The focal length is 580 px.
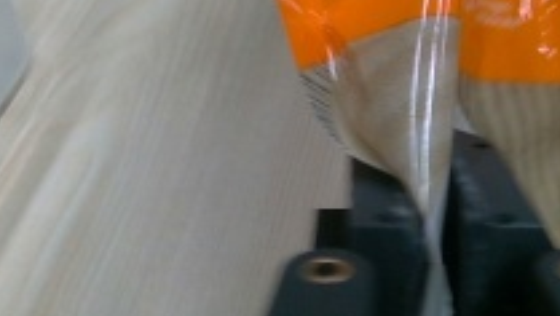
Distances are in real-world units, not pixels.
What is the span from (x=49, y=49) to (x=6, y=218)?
0.082 meters

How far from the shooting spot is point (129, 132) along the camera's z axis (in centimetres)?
22.9

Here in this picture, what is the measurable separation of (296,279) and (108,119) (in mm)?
178

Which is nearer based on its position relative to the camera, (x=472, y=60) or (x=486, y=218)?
(x=486, y=218)

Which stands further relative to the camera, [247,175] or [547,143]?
[247,175]

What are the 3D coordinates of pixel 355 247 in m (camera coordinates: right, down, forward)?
(0.011, 0.013, 0.081)

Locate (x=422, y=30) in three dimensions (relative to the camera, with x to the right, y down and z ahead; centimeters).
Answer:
(2.5, -2.2, 9.7)

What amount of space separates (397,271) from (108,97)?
18.5 centimetres

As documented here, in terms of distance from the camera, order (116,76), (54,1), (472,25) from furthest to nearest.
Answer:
(54,1) → (116,76) → (472,25)

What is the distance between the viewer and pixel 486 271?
0.252 ft

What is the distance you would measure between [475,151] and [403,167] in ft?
0.057

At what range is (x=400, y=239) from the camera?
0.080 meters

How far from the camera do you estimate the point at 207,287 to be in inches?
7.45

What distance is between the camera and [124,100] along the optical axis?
0.784 feet

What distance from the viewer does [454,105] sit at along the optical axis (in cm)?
9.5

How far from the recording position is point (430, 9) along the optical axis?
98 millimetres

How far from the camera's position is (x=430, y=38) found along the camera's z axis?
0.315 feet
